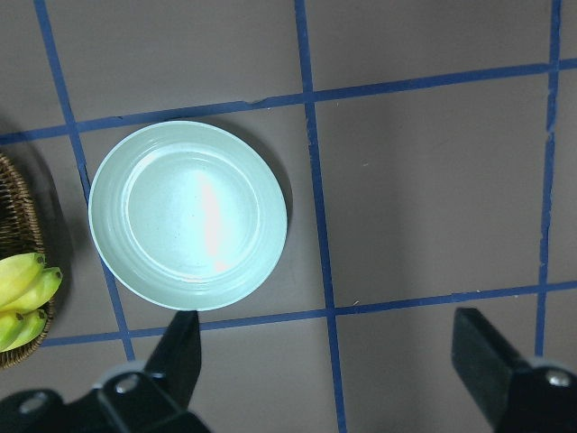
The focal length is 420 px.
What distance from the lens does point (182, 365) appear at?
0.403ft

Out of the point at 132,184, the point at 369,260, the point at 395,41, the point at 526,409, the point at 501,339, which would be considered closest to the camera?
the point at 526,409

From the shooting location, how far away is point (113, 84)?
0.41 meters

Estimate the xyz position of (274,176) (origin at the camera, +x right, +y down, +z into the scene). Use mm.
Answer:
(-22, -40, 436)

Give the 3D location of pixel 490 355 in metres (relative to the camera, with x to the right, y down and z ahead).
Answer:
(0.054, 0.039, 0.117)

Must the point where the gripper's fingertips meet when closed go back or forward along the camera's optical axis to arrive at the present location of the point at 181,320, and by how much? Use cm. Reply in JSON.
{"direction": "back", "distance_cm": 2.6}

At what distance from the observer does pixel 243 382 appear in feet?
1.66

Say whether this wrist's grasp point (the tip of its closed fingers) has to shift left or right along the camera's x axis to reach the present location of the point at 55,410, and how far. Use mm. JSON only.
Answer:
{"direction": "left", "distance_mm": 64}

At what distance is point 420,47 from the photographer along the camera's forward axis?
404mm

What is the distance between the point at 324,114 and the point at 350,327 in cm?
24.3

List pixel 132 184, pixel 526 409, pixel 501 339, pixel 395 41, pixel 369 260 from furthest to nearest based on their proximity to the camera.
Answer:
pixel 369 260
pixel 132 184
pixel 395 41
pixel 501 339
pixel 526 409

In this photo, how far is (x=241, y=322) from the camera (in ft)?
1.59

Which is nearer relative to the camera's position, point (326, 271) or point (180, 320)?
point (180, 320)

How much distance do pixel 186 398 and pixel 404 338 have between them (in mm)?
408

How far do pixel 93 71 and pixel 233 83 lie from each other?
0.14 m

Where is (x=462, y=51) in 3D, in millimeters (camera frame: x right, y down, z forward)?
(161, -157, 405)

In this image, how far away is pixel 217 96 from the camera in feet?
1.36

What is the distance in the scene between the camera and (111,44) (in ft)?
1.32

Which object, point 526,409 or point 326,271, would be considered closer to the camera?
point 526,409

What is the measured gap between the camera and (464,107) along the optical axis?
0.42 meters

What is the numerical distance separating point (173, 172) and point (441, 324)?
342 mm

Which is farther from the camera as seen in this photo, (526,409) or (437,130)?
(437,130)

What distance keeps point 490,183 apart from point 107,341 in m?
0.46

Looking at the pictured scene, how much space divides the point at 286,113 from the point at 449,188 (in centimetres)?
18.7

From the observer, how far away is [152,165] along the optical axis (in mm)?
424

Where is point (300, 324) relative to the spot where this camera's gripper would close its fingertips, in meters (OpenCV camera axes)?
(-0.006, 0.087, 0.325)

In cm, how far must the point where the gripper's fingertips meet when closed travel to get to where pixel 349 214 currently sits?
29.6
